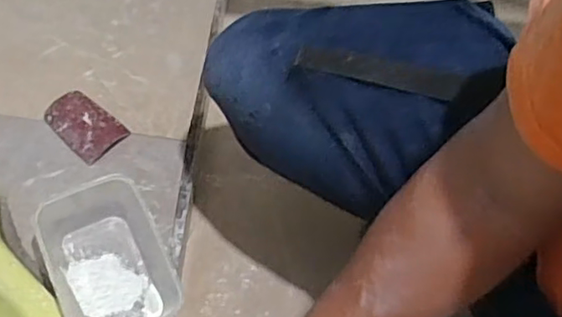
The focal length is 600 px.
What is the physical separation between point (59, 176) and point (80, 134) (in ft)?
0.190

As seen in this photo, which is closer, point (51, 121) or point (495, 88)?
point (495, 88)

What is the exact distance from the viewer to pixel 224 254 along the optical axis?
2.529 ft

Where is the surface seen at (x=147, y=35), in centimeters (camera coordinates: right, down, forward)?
(-19.1, -17.6, 82.8)

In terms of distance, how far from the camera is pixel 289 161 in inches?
23.08

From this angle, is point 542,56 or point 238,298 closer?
point 542,56

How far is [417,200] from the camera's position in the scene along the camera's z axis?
0.447m

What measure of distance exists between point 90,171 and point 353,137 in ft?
1.154

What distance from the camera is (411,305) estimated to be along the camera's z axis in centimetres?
45.6

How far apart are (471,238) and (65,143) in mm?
500

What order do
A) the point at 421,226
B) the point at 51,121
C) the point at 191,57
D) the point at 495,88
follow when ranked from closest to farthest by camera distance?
the point at 421,226, the point at 495,88, the point at 51,121, the point at 191,57

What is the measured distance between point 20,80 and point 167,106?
0.204 meters

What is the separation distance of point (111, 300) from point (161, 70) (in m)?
0.323

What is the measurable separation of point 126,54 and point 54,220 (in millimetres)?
267

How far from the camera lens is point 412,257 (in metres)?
0.450

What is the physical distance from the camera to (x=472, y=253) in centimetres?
43.8

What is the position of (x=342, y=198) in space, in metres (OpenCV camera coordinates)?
(0.057, 0.037, 0.587)

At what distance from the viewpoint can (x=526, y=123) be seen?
373 mm

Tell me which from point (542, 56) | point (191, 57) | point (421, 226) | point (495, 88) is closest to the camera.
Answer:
point (542, 56)

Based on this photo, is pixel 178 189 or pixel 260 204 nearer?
pixel 178 189

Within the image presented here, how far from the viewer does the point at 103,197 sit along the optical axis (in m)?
0.676

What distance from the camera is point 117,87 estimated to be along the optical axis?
780 mm

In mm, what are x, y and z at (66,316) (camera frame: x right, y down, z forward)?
(-218, 161, 591)
